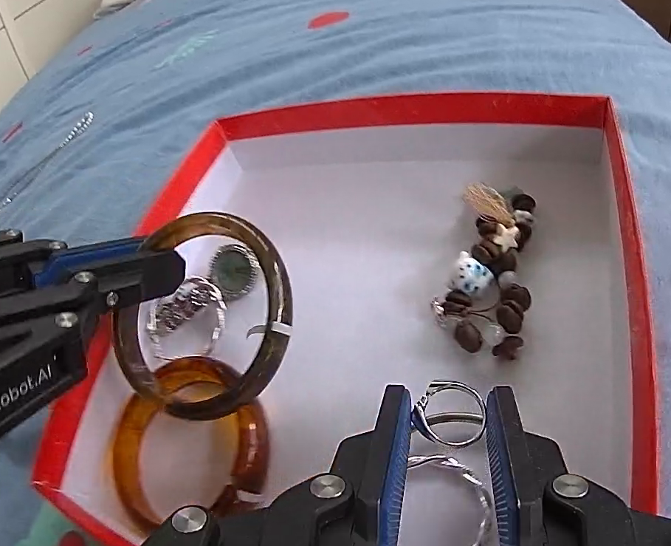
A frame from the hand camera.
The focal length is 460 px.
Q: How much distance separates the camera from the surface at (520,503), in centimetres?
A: 6.7 centimetres.
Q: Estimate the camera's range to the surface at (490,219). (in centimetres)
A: I'd say 16.2 centimetres.
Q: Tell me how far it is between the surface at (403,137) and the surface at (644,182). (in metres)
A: ~0.117 metres
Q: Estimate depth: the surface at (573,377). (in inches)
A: Maybe 5.1 inches.
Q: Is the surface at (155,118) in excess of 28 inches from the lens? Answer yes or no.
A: no
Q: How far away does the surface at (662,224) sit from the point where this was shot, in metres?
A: Estimated at 0.154 metres.
